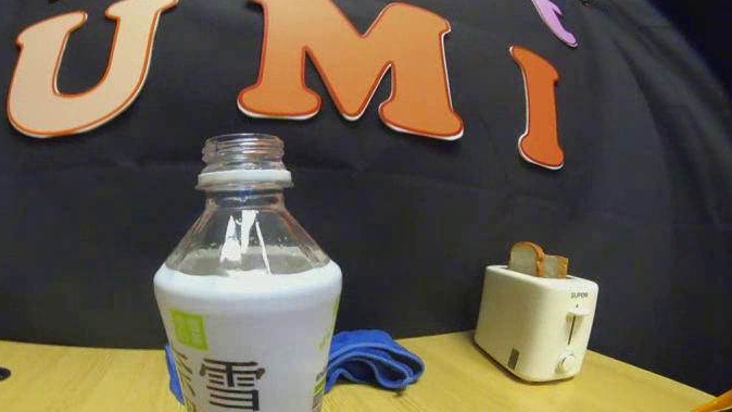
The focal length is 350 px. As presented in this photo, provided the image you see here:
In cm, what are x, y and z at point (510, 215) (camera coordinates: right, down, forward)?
(25.8, 0.6, 57.6)

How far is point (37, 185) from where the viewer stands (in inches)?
12.70

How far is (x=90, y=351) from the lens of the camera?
33.5 cm

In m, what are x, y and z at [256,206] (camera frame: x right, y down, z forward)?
(-0.030, 0.000, 0.093)

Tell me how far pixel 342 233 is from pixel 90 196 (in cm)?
36.0

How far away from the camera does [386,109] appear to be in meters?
0.514

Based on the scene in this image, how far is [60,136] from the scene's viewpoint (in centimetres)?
33.7

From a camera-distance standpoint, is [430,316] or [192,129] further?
[430,316]

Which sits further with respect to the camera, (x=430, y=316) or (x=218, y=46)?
(x=430, y=316)

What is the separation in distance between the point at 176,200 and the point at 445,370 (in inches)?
18.22

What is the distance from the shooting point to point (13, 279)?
29.5cm

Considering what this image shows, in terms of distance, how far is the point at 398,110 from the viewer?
1.713 ft

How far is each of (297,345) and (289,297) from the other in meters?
0.016

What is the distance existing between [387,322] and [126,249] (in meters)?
0.408

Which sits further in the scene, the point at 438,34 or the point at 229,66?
the point at 438,34

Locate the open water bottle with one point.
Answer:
(248,366)

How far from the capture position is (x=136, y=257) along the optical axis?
1.245 feet

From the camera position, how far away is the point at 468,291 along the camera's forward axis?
0.573 m
